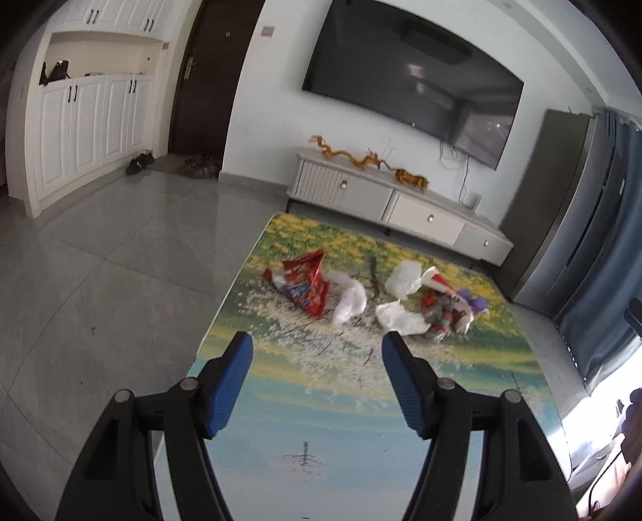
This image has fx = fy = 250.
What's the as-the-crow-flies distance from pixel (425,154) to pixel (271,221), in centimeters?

155.8 cm

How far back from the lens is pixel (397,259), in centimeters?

49.3 cm

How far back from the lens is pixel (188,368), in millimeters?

611 mm

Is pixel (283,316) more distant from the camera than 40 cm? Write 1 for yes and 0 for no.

0

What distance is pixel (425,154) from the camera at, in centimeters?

152.6 cm

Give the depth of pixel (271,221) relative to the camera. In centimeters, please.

47.8 cm

